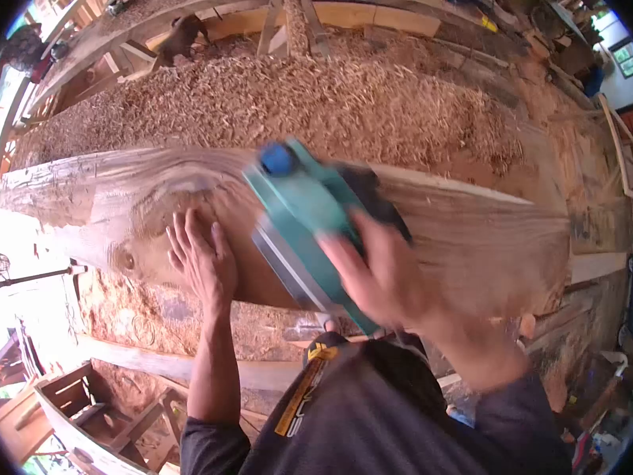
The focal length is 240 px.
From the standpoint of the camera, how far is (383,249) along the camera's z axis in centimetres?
20.3

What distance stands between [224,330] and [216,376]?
0.074 metres

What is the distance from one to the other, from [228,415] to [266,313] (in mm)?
1069

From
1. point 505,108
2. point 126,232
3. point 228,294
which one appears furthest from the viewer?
point 505,108

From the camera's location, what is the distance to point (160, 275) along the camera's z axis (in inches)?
14.79

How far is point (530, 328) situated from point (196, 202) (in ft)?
7.590

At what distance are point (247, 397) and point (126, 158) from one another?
1.589m

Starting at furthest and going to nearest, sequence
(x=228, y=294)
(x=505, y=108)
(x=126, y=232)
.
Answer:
(x=505, y=108)
(x=126, y=232)
(x=228, y=294)

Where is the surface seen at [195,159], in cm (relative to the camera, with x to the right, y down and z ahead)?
(-21.4, -13.8, 37.8)

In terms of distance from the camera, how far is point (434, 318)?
7.96 inches

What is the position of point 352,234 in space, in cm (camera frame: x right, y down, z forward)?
(3.1, -0.3, 21.3)

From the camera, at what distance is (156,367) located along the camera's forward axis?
1.269 meters

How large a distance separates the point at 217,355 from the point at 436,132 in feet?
1.883

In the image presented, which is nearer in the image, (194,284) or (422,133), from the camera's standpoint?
(194,284)

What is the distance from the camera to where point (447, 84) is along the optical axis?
430 millimetres

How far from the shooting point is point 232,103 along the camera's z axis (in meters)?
0.427

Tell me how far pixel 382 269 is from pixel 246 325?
4.299 feet

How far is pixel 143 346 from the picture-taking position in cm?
131.4

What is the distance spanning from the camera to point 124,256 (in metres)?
0.376

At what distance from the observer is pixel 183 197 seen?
377 millimetres

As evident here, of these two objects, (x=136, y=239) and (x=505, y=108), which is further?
(x=505, y=108)

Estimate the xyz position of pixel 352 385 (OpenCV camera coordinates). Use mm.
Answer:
(57, 237, 336)

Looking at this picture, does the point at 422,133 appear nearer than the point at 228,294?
No
